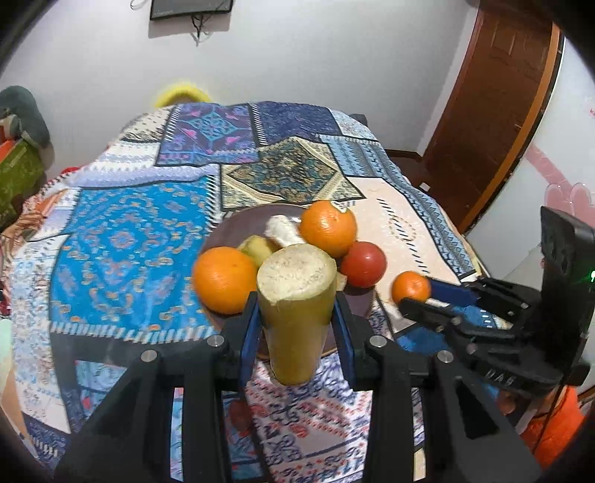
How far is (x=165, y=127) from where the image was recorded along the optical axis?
371 mm

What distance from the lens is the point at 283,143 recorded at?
0.427m

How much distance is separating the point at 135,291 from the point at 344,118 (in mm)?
599

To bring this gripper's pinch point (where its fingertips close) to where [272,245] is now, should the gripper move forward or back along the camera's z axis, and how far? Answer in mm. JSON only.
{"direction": "forward", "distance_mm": 99}

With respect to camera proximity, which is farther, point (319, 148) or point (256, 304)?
point (319, 148)

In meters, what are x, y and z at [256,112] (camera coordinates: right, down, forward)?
(-0.106, -0.324, 0.514)

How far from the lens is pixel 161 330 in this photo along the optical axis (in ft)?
0.593

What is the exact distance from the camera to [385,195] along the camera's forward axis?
39.1cm

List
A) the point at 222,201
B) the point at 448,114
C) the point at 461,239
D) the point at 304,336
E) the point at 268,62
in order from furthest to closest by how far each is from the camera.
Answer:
the point at 448,114, the point at 268,62, the point at 461,239, the point at 222,201, the point at 304,336

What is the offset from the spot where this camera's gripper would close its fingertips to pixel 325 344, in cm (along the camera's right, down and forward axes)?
(2.6, 6.3, 6.5)

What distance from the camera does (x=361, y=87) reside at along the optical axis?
1.263 m

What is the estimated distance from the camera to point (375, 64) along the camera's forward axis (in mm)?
1137

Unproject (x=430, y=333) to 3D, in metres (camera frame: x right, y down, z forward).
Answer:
(0.163, 0.117, 0.232)

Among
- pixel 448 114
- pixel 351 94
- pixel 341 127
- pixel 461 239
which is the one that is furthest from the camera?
pixel 448 114

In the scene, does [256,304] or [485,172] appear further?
[485,172]

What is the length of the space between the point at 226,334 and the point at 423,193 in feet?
1.581

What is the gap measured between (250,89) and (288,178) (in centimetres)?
104.4

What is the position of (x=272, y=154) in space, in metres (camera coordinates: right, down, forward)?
(-0.050, -0.161, 0.412)

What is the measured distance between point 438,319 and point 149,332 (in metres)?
0.248

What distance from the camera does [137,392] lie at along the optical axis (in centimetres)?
4.5

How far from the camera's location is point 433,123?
1.688 metres

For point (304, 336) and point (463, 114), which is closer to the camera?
point (304, 336)

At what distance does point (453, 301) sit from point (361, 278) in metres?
0.095

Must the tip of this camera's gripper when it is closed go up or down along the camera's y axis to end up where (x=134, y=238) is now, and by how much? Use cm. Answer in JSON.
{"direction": "up", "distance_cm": 3.6}

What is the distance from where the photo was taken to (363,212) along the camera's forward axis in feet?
1.150

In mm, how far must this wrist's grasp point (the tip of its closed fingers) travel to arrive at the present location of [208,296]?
89

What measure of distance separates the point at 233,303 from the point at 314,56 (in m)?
1.387
